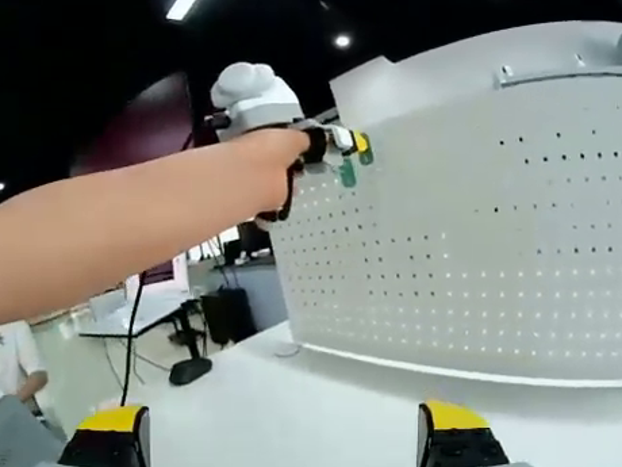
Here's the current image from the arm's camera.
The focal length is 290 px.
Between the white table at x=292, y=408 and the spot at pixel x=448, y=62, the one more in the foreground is the white table at x=292, y=408.
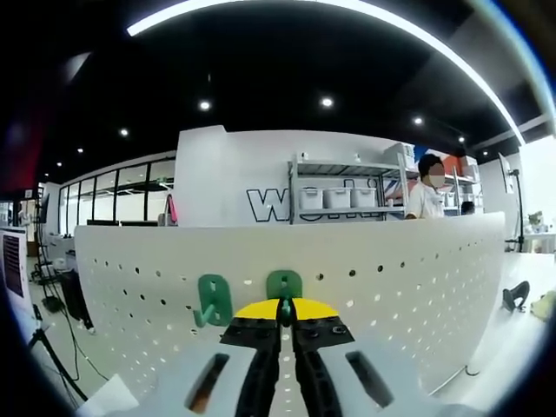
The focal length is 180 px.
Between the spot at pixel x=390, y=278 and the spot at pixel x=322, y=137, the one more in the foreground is the spot at pixel x=390, y=278.
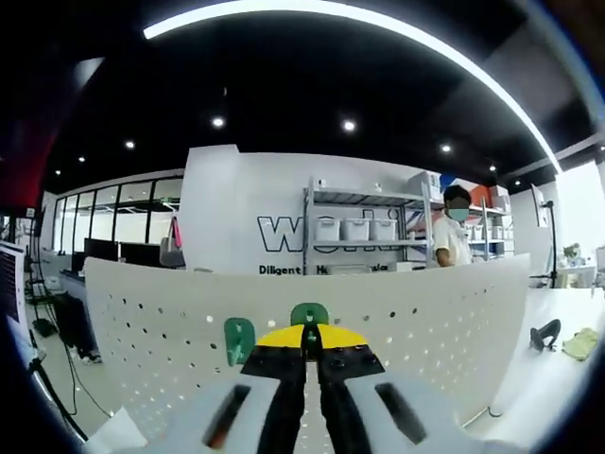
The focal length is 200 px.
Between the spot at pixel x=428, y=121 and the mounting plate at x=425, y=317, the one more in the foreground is the mounting plate at x=425, y=317.
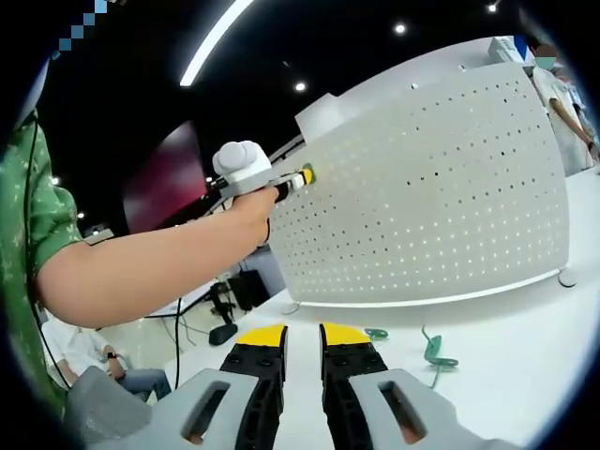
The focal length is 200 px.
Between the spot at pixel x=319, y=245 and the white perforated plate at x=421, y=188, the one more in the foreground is the white perforated plate at x=421, y=188.
